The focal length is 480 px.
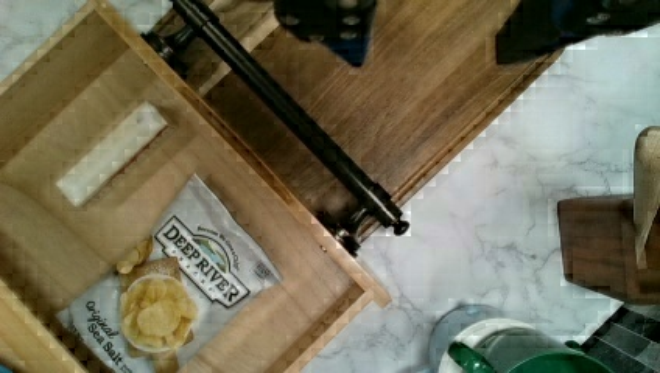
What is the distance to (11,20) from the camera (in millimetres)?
500

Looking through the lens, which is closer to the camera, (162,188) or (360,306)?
(360,306)

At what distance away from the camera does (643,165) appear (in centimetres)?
26.1

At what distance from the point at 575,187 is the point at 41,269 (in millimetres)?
544

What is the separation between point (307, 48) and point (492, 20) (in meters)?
0.191

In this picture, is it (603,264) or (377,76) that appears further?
(377,76)

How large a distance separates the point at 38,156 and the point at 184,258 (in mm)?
189

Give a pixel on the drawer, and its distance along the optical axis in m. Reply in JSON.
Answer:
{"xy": [53, 100], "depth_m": 0.452}

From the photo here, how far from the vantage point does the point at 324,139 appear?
0.422 meters

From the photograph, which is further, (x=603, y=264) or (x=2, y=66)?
(x=2, y=66)

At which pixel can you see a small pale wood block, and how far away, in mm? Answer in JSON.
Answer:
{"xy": [112, 153], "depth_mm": 446}

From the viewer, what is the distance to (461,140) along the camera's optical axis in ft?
1.600

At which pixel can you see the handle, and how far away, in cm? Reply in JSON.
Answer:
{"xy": [288, 117], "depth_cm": 42.1}

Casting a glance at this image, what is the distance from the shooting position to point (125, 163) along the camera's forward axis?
0.450m

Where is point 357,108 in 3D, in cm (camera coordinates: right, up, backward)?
(2.0, 7.5, -49.3)

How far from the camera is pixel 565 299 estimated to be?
1.619 feet

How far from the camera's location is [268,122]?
0.491m

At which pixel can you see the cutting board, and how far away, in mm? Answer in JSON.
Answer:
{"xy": [421, 100], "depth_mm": 491}

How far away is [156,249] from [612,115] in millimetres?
472

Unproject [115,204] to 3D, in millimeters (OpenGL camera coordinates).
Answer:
(-219, -23, -477)

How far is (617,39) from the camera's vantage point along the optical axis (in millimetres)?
498
